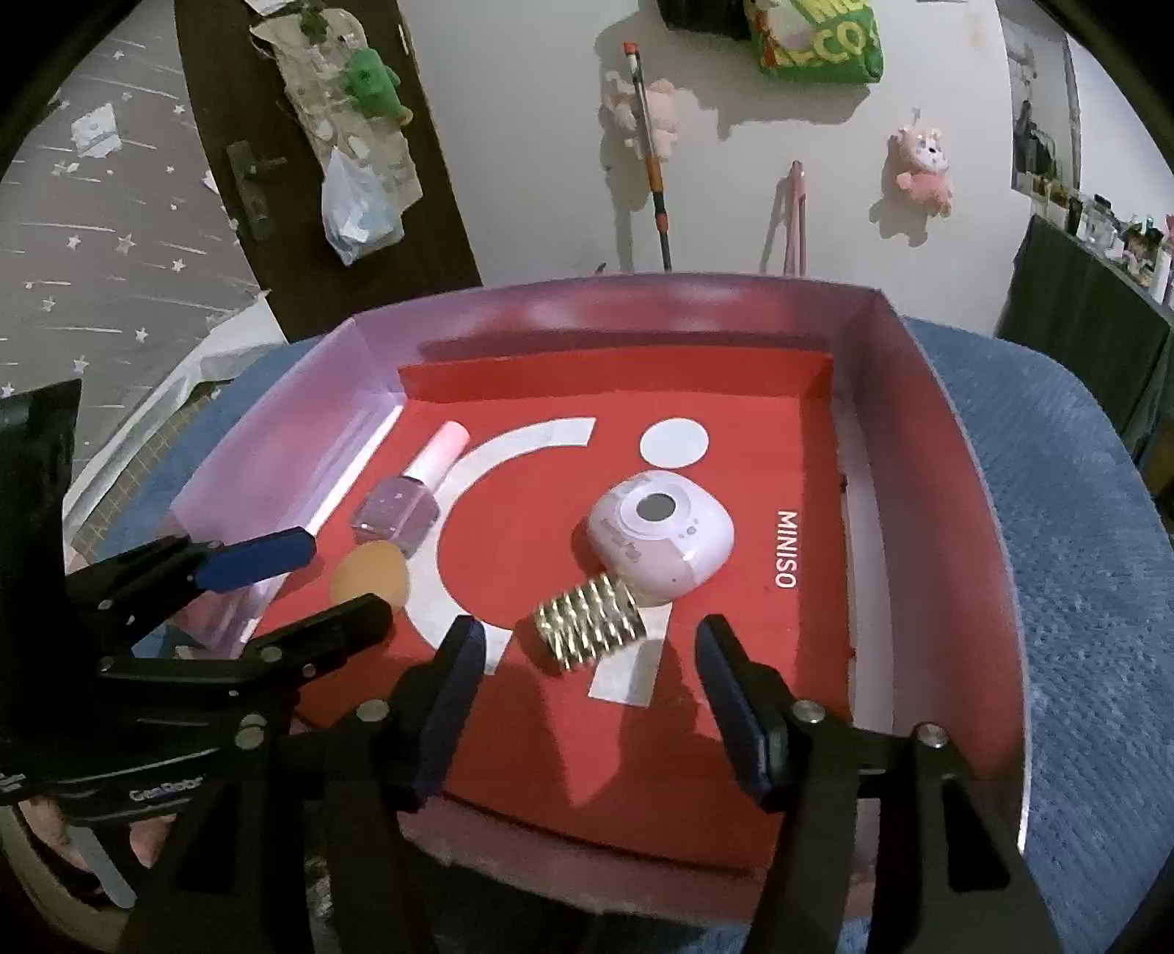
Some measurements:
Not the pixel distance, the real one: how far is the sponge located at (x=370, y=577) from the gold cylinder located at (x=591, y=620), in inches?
Approximately 3.8in

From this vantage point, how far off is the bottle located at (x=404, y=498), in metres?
Approximately 0.194m

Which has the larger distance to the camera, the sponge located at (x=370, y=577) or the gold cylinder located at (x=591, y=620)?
The sponge

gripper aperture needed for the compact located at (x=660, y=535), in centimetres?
Approximately 4.5cm

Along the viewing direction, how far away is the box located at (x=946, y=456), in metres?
Approximately 0.102m

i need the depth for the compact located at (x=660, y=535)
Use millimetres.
Approximately 147mm

